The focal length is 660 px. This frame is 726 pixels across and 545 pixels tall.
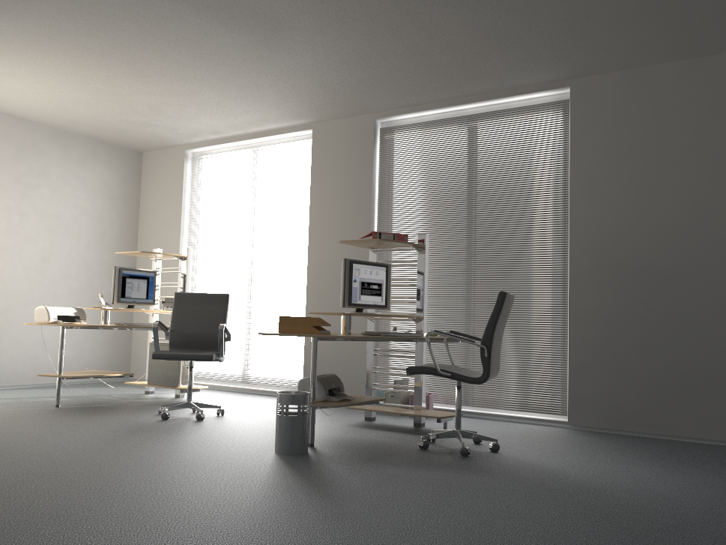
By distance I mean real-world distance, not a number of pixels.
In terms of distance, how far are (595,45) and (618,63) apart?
447 mm

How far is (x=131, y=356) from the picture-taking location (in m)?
8.59

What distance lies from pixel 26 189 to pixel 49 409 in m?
2.94

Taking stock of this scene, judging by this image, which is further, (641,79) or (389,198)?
(389,198)

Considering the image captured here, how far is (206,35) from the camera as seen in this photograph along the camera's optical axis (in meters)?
5.13

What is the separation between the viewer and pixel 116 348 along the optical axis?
8405mm

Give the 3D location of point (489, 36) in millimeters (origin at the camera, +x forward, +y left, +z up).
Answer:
(4981, -950, 1770)

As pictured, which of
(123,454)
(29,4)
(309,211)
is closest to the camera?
(123,454)

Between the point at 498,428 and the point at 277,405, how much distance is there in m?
2.12

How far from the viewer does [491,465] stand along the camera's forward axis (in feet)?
12.8

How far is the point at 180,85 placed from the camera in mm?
6244

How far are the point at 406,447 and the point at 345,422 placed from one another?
1156mm

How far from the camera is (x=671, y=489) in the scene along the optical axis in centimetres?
347

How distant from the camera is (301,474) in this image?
354cm

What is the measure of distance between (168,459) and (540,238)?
3658 millimetres

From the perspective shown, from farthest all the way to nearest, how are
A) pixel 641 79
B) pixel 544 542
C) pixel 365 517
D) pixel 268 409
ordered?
pixel 268 409 > pixel 641 79 > pixel 365 517 > pixel 544 542

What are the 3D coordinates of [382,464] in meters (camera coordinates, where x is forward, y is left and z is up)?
(3.87, -0.11, -1.12)

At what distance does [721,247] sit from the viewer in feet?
16.6

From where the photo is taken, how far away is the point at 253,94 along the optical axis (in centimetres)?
643

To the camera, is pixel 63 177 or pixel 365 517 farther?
pixel 63 177

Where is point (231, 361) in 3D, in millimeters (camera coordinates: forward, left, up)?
(7902, 1568, -1060)

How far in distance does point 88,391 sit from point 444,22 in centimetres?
527

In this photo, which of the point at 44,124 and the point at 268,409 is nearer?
the point at 268,409
